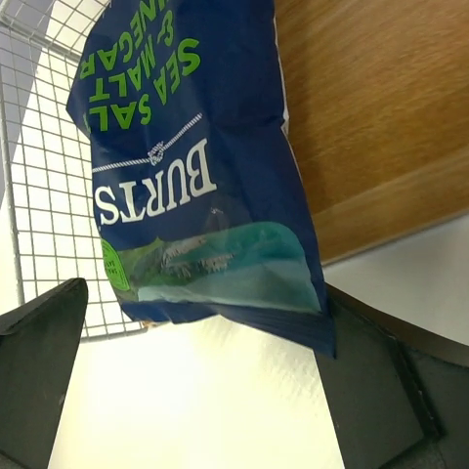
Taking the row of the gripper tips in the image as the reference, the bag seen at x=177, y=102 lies above it.
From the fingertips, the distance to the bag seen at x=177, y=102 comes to 0.07 metres.
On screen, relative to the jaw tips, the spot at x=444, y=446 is lower.
